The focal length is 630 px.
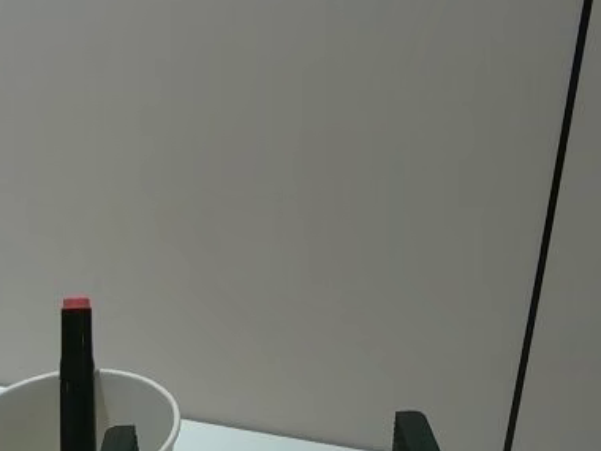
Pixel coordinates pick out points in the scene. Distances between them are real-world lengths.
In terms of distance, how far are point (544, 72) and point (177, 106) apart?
0.200m

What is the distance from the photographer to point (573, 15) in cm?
30.9

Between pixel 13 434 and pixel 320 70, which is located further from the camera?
pixel 320 70

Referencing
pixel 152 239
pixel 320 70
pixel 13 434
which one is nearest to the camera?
pixel 13 434

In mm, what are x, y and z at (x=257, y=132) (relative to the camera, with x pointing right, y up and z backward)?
(-26, 54, -365)

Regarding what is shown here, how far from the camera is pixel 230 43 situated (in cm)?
35.1

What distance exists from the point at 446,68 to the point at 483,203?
0.075 meters

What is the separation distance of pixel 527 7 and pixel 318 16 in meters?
0.102

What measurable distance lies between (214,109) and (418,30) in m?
0.121

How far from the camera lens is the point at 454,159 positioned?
1.130 ft

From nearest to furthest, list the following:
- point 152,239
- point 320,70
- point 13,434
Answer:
point 13,434 < point 320,70 < point 152,239

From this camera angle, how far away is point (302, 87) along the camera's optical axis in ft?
1.148

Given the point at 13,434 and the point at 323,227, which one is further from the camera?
the point at 323,227

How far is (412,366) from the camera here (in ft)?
1.290

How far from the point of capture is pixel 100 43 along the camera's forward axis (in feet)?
1.209

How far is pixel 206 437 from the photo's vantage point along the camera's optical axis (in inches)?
15.97

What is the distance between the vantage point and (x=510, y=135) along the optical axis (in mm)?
334

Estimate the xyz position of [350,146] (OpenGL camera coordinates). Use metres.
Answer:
(0.027, 0.044, -0.355)

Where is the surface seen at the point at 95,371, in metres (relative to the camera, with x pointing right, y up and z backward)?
(-0.095, -0.068, -0.281)

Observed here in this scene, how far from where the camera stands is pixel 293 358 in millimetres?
413

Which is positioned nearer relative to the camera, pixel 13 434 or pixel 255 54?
pixel 13 434

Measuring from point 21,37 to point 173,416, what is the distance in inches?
10.52

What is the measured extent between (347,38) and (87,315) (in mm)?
194
